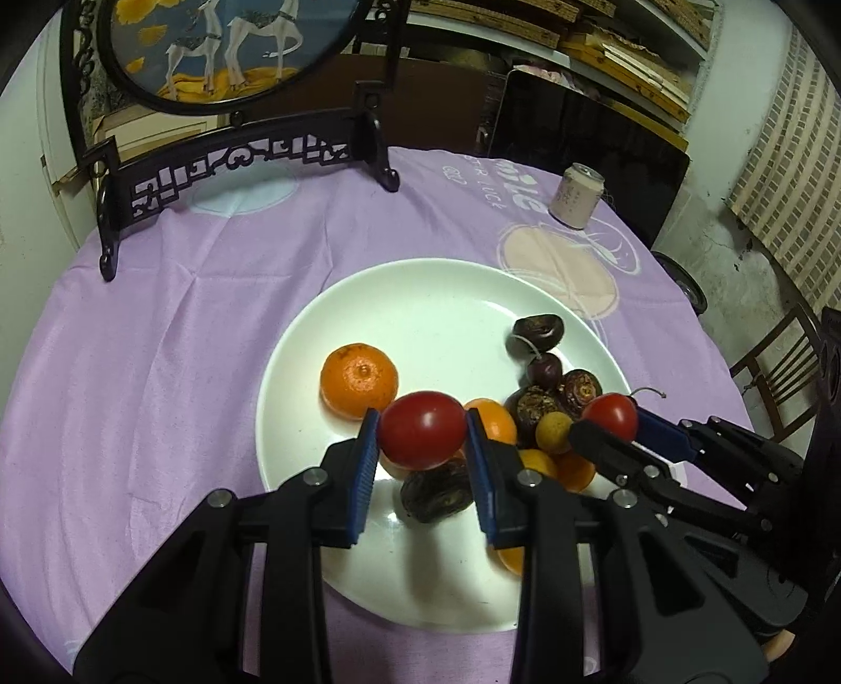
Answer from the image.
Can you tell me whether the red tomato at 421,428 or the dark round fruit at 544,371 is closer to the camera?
the red tomato
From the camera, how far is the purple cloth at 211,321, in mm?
218 mm
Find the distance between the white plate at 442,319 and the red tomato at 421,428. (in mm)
154 mm
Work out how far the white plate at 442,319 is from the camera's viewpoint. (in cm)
24.9 cm
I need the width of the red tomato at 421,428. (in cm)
3.0 cm
